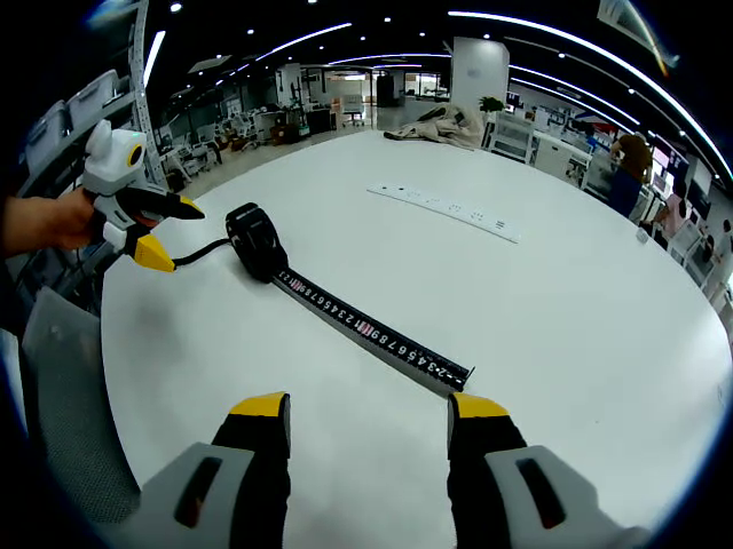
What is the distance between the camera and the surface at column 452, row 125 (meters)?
0.819 meters.
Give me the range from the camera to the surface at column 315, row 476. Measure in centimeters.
13.9 centimeters.
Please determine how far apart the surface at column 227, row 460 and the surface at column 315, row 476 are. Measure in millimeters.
132 millimeters.
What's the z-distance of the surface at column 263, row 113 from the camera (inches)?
147.9 inches.
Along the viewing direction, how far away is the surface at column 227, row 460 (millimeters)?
48 millimeters.
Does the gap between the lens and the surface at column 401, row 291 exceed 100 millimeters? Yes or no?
Yes.
